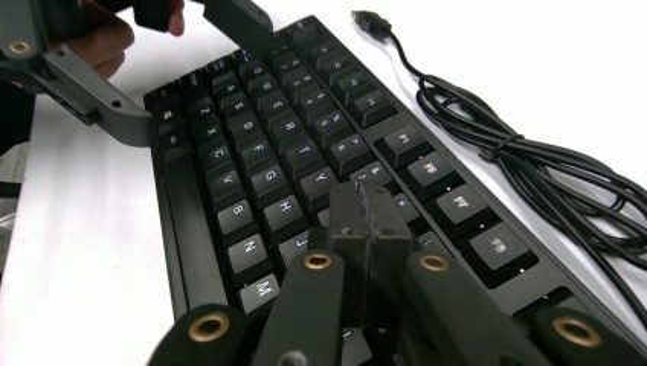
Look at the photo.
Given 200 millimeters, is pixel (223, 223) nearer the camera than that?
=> Yep.
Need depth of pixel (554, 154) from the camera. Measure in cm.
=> Roughly 13.6 centimeters.
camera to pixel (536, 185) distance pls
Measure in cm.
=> Roughly 13.3 centimeters.
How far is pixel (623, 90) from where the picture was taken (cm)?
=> Roughly 16.3 centimeters.
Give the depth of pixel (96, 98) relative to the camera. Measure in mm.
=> Roughly 119 millimeters.
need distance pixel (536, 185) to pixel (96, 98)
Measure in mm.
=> Roughly 171 millimeters.
